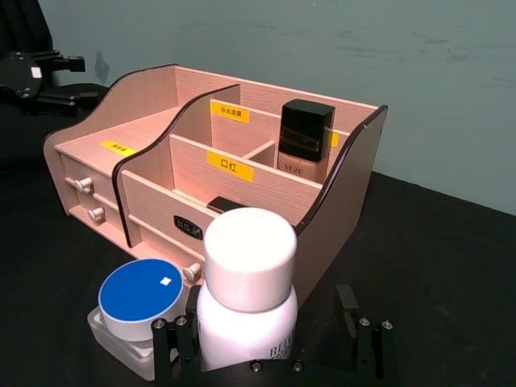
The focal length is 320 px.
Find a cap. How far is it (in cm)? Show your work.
Location: (305, 118)
Edges: (300, 157), (309, 101)
Size in pixels = √((309 − 300)² + (157 − 101)²) = 57 px
True size ≈ 4.6 cm
Depth = focal length × true size ÷ size in pixels = 320 × 4.6 ÷ 57 = 25.8 cm
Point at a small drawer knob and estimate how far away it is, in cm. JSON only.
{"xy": [85, 185], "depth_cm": 30.2}
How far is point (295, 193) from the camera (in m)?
0.24
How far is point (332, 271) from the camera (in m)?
0.30
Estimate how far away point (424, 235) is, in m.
0.35
